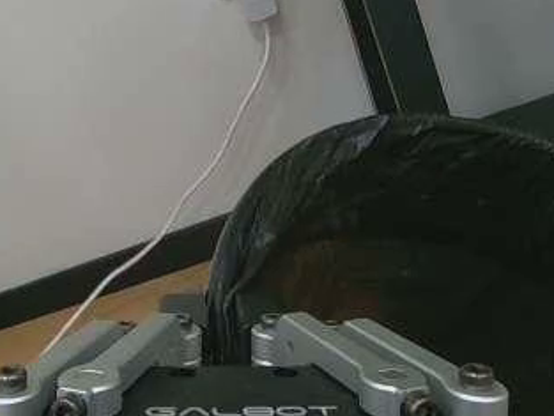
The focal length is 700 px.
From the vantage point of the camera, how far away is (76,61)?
2.824ft

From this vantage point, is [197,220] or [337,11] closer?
[337,11]

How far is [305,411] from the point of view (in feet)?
0.50

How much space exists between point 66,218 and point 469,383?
2.902 ft

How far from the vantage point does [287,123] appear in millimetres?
944

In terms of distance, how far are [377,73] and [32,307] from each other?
60.9 centimetres

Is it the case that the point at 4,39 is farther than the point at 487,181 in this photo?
Yes

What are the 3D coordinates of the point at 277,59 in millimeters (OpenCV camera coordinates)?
(-1, -194, 899)

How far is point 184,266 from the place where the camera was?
1022mm

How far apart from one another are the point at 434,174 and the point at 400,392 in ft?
0.57

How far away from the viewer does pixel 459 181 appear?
31.4cm

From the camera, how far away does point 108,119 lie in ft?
2.97

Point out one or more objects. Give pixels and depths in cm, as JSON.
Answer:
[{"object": "bin", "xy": [464, 245], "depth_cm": 33.6}]

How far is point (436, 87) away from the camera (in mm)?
624

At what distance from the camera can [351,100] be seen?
94.1cm

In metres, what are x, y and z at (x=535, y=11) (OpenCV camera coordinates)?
(0.329, -0.254, 0.920)

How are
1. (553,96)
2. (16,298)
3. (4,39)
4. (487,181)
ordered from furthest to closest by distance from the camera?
1. (16,298)
2. (553,96)
3. (4,39)
4. (487,181)

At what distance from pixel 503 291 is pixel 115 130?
675 mm
